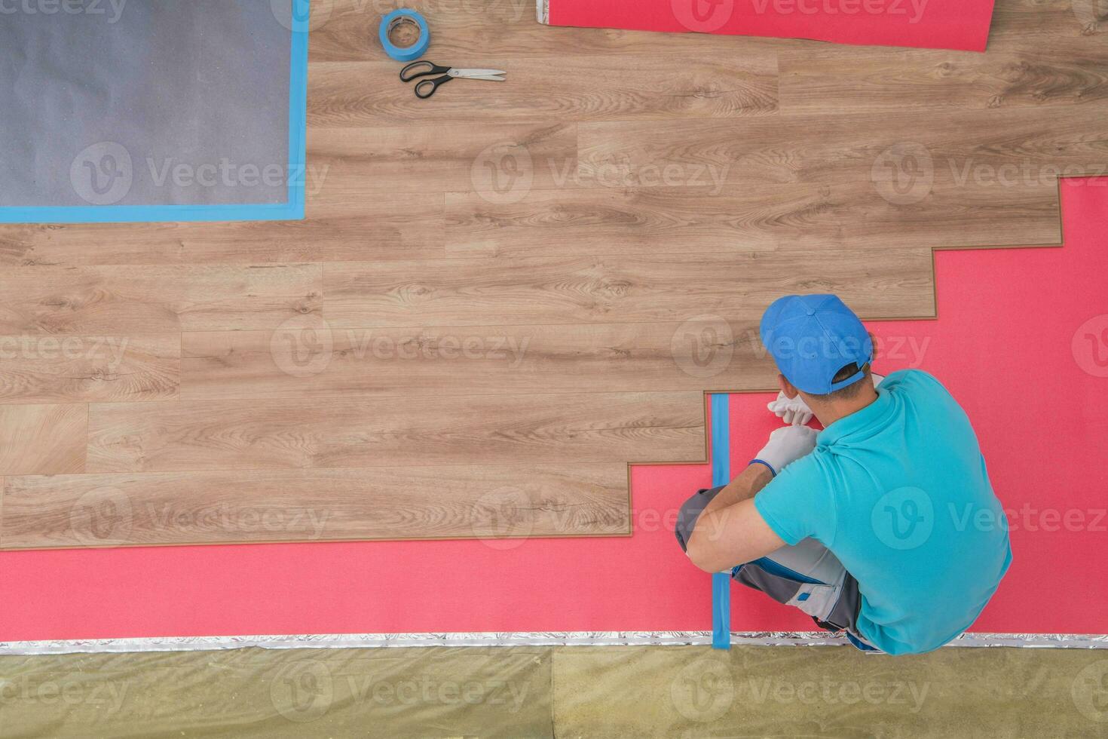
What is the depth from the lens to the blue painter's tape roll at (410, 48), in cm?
204.5
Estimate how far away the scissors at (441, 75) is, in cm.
205.7
